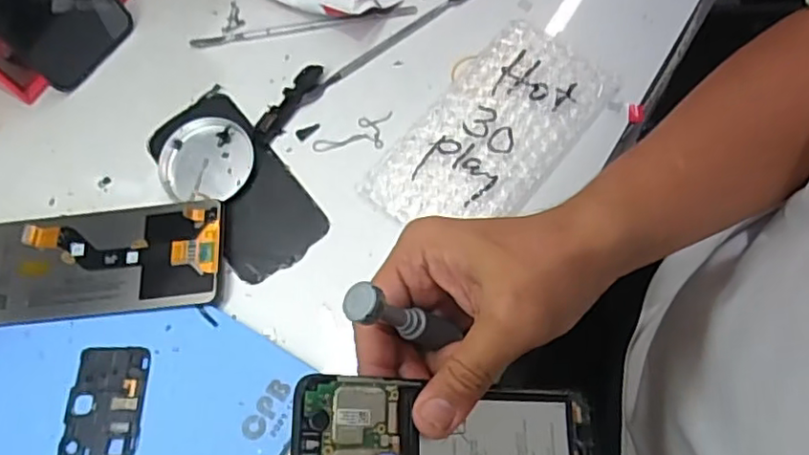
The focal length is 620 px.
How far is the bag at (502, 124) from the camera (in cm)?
42.7
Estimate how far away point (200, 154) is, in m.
0.424
